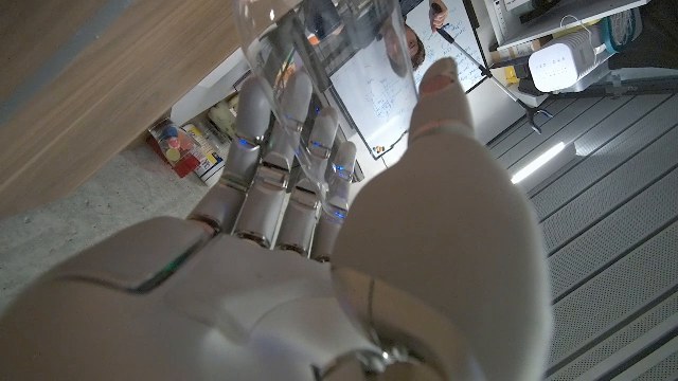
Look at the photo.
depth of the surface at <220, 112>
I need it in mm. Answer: 918 mm
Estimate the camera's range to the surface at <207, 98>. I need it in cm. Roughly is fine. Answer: 75 cm
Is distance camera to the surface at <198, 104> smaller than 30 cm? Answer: no
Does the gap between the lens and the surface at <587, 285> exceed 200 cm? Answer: no
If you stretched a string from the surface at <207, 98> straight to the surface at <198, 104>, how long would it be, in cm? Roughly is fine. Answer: 3 cm
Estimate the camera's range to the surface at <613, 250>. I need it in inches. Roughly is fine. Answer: 47 in
